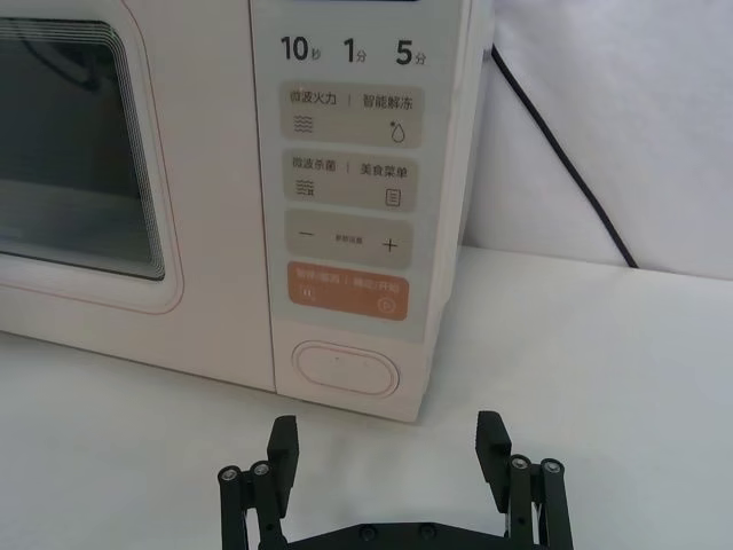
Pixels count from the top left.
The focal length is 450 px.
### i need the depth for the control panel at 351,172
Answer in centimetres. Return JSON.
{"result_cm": 18.5}

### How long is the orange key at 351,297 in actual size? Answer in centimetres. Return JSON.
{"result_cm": 5.8}

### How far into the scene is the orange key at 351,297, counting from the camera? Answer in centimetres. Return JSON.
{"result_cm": 21.1}

